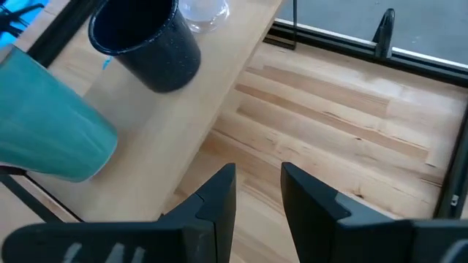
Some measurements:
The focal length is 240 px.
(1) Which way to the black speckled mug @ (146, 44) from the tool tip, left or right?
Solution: Left
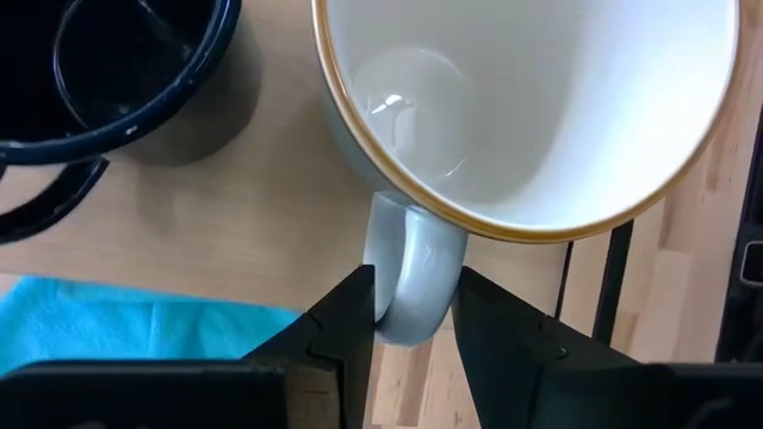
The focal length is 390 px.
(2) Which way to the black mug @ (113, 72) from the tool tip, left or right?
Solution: Left
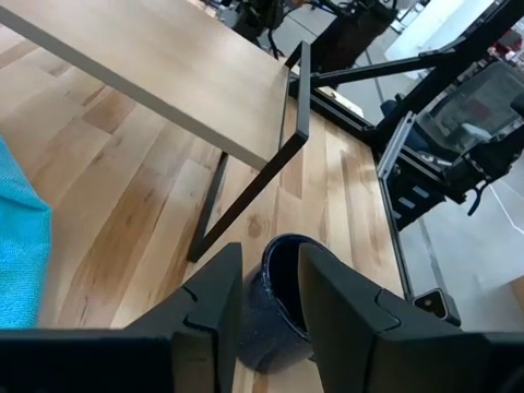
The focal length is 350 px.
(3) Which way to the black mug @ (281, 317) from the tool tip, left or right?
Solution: Right
